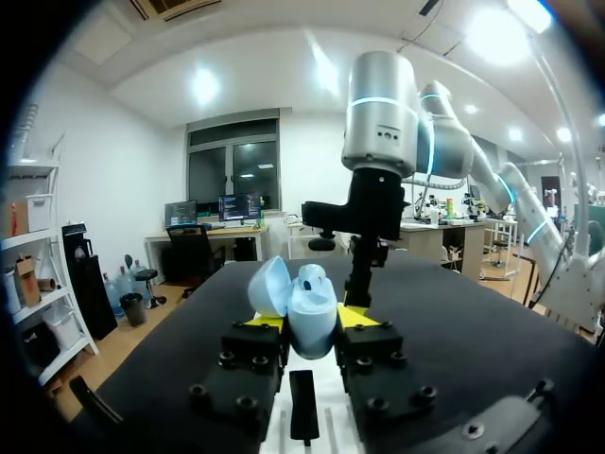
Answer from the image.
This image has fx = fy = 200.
### Tell me how wide the light blue earbud case is. I need it in cm.
Roughly 2.4 cm.

### Say the depth of the lid. I need it in cm.
I'd say 9.1 cm.

### What depth does the camera see the light blue earbud case at? I need it in cm.
It's 8.6 cm away.

